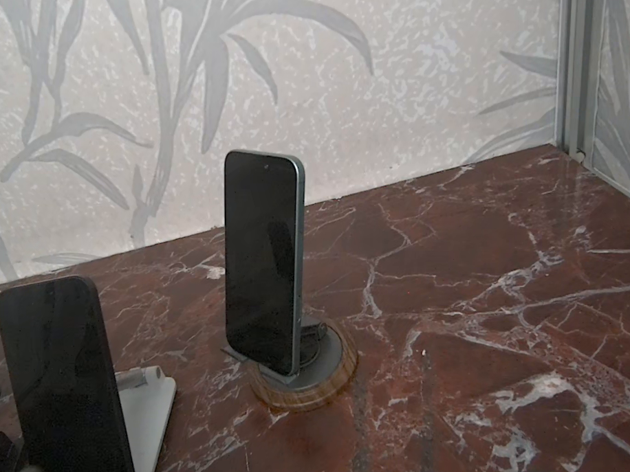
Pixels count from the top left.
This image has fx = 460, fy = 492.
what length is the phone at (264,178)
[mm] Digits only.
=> 145
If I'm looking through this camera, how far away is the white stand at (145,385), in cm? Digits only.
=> 39.6
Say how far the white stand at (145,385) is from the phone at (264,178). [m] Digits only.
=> 0.205
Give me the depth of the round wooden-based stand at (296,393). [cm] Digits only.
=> 35.8
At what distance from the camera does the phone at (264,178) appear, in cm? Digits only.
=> 31.4
